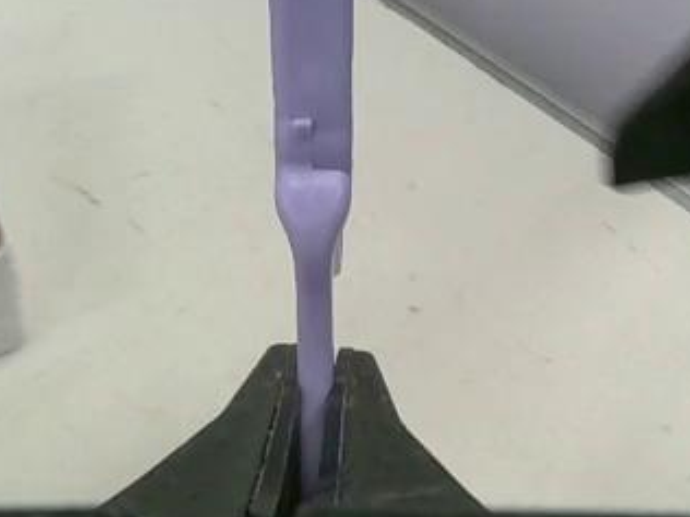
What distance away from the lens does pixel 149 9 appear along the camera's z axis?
59.1cm

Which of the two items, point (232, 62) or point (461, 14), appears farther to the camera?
point (461, 14)

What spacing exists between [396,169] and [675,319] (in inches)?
7.17

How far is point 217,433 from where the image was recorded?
0.102 meters

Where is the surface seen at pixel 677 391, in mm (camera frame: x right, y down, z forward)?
(173, 69, 440)

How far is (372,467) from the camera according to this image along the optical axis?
0.091 m

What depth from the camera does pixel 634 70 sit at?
58.0 cm

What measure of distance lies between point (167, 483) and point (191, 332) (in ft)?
1.126

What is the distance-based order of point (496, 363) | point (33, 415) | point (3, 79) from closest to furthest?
point (33, 415) → point (496, 363) → point (3, 79)

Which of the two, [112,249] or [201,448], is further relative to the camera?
[112,249]

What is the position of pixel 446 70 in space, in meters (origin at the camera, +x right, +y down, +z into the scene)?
(0.070, -0.128, 0.590)

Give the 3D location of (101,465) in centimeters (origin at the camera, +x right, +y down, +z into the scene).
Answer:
(-10.7, 9.1, 37.5)

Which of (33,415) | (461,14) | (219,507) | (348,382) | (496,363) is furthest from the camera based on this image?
(461,14)

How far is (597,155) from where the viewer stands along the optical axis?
552 mm

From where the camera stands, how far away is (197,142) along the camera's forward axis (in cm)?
51.3

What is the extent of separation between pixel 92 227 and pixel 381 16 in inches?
10.90

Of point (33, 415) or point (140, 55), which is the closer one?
point (33, 415)

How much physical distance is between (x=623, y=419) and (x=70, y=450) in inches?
10.40

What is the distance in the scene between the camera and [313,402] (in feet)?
0.405

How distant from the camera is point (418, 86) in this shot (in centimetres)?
57.5

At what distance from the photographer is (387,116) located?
0.550 meters

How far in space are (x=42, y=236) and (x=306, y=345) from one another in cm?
36.6

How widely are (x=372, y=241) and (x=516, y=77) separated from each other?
0.212 metres
